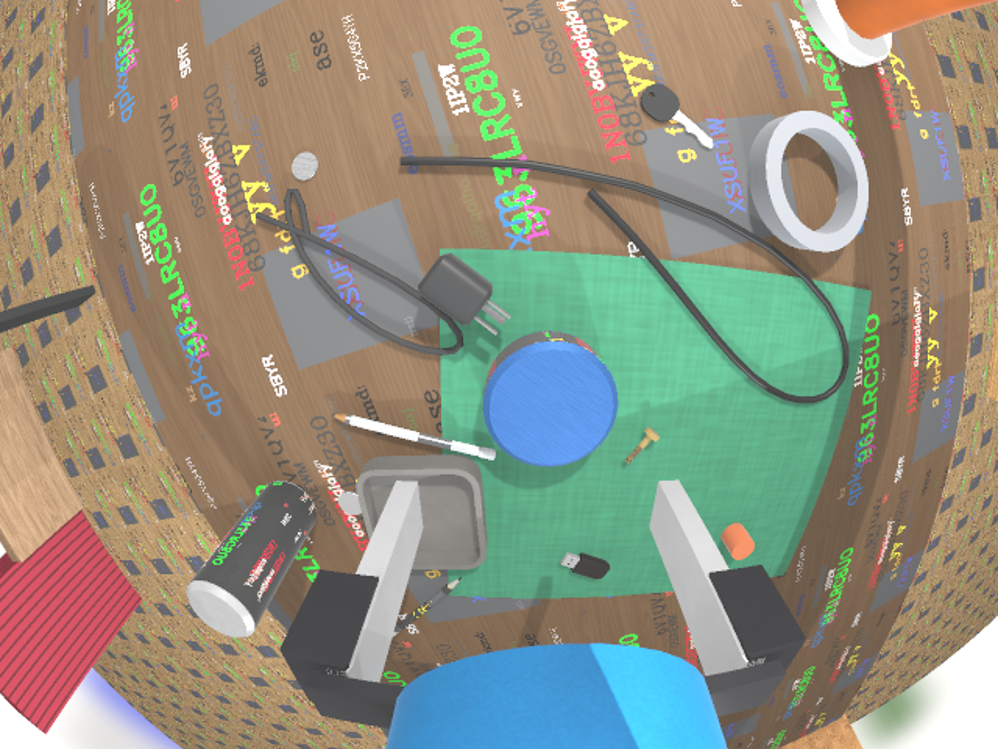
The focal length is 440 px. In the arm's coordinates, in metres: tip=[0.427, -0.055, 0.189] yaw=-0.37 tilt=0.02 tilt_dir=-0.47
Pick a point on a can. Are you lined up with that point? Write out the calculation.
Can: pixel (549, 400)
Where the gripper would land: (527, 407)
Offset right in the picture ≈ 0.014 m
Offset up in the picture ≈ 0.004 m
Picture right, in the arm's axes = (cos(yaw), sin(yaw)) = (cos(-0.37), sin(-0.37)) = (0.932, -0.362)
Picture up, in the arm's axes = (-sin(yaw), cos(yaw)) = (0.362, 0.932)
Move = offset right × picture right + offset up × picture up = 0.014 × (0.932, -0.362) + 0.004 × (0.362, 0.932) = (0.014, -0.001) m
New position = tip + move = (0.427, -0.055) + (0.014, -0.001) = (0.441, -0.056) m
Length of the move = √(0.014² + (-0.001)²) = 0.014 m
Lined up (within 0.02 m)? 0.014 < 0.02, so yes
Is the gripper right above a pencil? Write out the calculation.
Pencil: pixel (417, 436)
Where the gripper would land: (527, 407)
Offset right in the picture ≈ -0.076 m
Offset up in the picture ≈ -0.035 m
Picture right, in the arm's axes = (cos(yaw), sin(yaw)) = (cos(-0.37), sin(-0.37)) = (0.932, -0.362)
Picture up, in the arm's axes = (-sin(yaw), cos(yaw)) = (0.362, 0.932)
Move = offset right × picture right + offset up × picture up = -0.076 × (0.932, -0.362) + (-0.035) × (0.362, 0.932) = (-0.084, -0.005) m
New position = tip + move = (0.427, -0.055) + (-0.084, -0.005) = (0.343, -0.060) m
Length of the move = √((-0.084)² + (-0.005)²) = 0.084 m
Lined up (within 0.02 m)? 0.084 ≥ 0.02, so no
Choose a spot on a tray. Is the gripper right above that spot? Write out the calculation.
Tray: pixel (438, 506)
Where the gripper would land: (527, 407)
Offset right in the picture ≈ -0.065 m
Offset up in the picture ≈ -0.098 m
Picture right, in the arm's axes = (cos(yaw), sin(yaw)) = (cos(-0.37), sin(-0.37)) = (0.932, -0.362)
Picture up, in the arm's axes = (-sin(yaw), cos(yaw)) = (0.362, 0.932)
Move = offset right × picture right + offset up × picture up = -0.065 × (0.932, -0.362) + (-0.098) × (0.362, 0.932) = (-0.096, -0.068) m
New position = tip + move = (0.427, -0.055) + (-0.096, -0.068) = (0.331, -0.123) m
Length of the move = √((-0.096)² + (-0.068)²) = 0.118 m
Lined up (within 0.02 m)? 0.118 ≥ 0.02, so no
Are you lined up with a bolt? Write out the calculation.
Bolt: pixel (643, 443)
Where the gripper would land: (527, 407)
Offset right in the picture ≈ 0.087 m
Offset up in the picture ≈ -0.042 m
Picture right, in the arm's axes = (cos(yaw), sin(yaw)) = (cos(-0.37), sin(-0.37)) = (0.932, -0.362)
Picture up, in the arm's axes = (-sin(yaw), cos(yaw)) = (0.362, 0.932)
Move = offset right × picture right + offset up × picture up = 0.087 × (0.932, -0.362) + (-0.042) × (0.362, 0.932) = (0.066, -0.071) m
New position = tip + move = (0.427, -0.055) + (0.066, -0.071) = (0.493, -0.126) m
Length of the move = √(0.066² + (-0.071)²) = 0.097 m
Lined up (within 0.02 m)? 0.097 ≥ 0.02, so no
